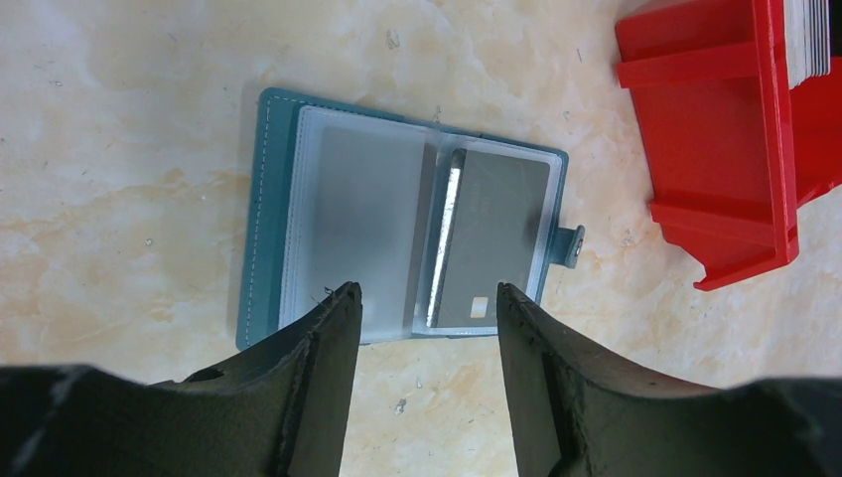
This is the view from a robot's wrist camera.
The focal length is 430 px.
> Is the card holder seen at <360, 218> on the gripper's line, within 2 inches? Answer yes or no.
yes
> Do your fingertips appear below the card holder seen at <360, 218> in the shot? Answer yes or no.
yes
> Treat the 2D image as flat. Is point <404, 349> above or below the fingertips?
below
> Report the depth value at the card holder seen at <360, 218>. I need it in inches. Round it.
7 inches
